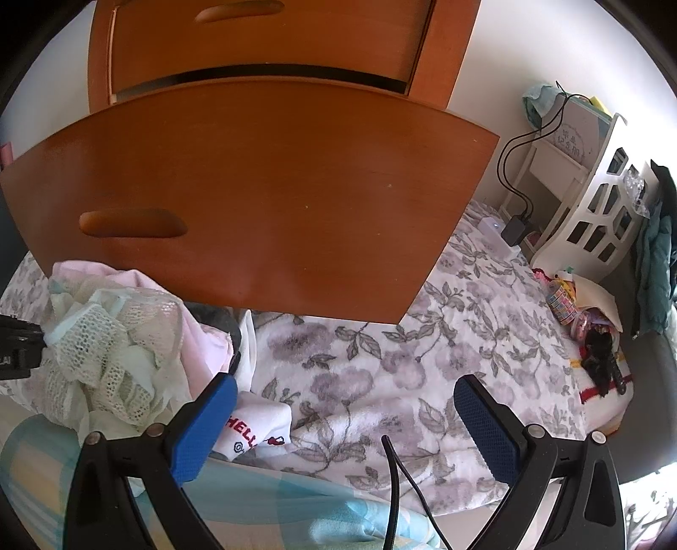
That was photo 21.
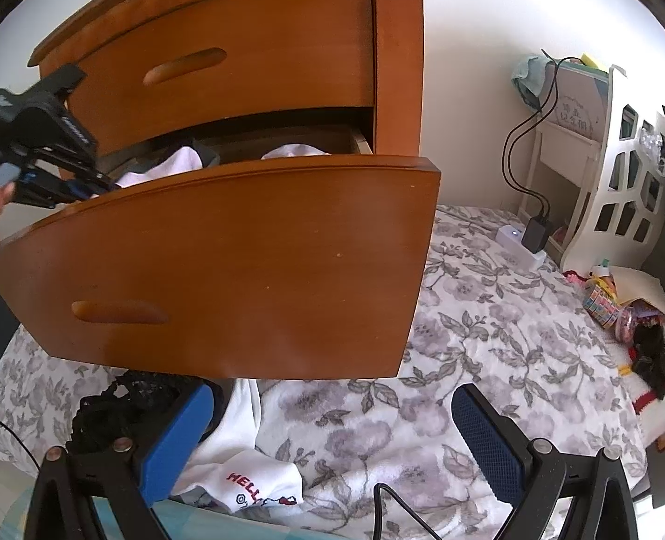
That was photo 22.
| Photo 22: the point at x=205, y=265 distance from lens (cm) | 13 |
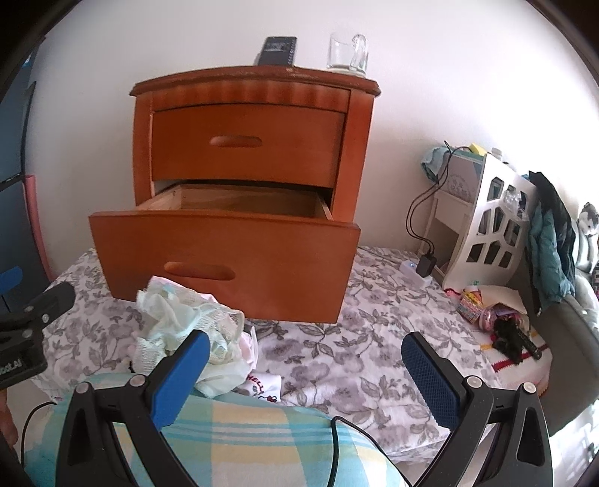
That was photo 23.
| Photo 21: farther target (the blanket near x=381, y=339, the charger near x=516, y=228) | charger |
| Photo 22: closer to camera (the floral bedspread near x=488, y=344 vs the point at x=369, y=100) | point at x=369, y=100 |
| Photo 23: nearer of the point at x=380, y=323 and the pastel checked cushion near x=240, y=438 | pastel checked cushion near x=240, y=438 |
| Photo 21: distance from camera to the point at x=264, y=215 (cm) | 12 |
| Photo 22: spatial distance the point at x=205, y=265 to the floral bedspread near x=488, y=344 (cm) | 37 |
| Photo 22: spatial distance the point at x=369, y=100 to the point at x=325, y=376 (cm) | 26 |
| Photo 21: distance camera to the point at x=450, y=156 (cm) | 9 |
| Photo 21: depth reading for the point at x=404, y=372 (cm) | 30 |
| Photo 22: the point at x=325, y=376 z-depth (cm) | 19 |
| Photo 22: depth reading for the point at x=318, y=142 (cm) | 37 |
